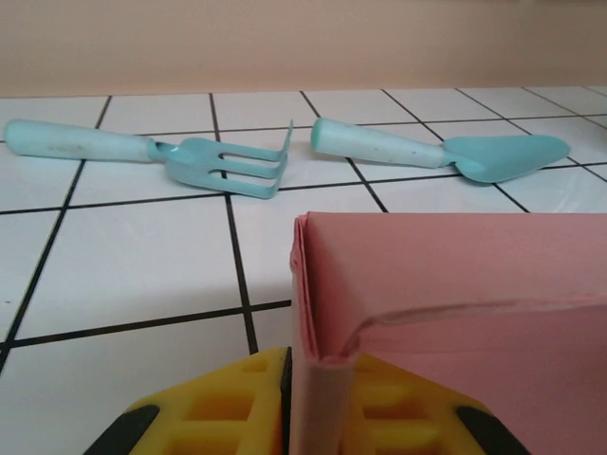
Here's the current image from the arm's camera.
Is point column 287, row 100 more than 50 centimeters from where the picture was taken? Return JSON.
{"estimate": false}
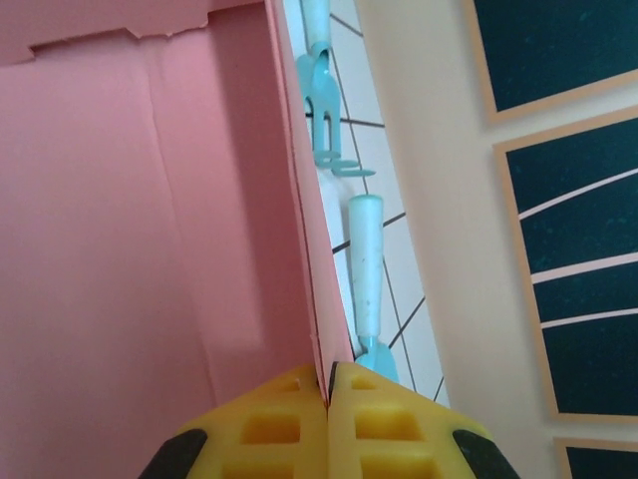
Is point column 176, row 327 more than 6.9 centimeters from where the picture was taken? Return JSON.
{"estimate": true}
